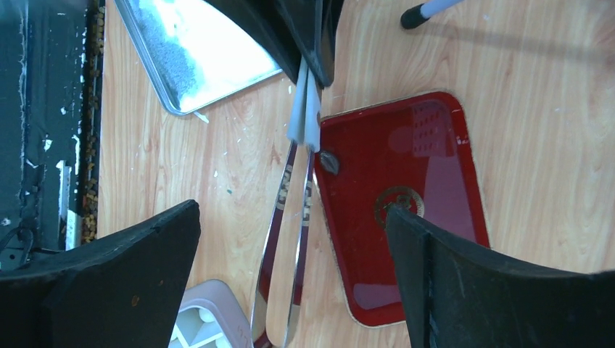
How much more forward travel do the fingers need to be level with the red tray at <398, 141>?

16.2 cm

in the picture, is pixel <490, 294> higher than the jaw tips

No

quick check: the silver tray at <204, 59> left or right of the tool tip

Left

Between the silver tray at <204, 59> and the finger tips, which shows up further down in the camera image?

The finger tips

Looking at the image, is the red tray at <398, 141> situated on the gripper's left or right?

Right

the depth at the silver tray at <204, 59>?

33.9 cm

